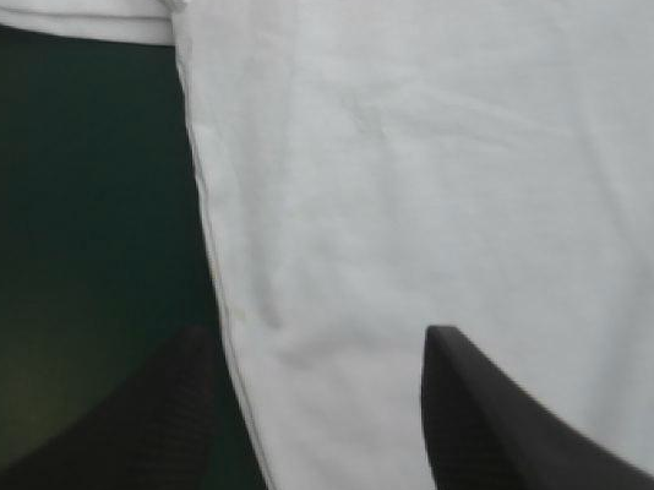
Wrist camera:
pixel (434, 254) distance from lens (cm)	22.1
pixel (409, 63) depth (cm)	22.4
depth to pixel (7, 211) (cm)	21.0
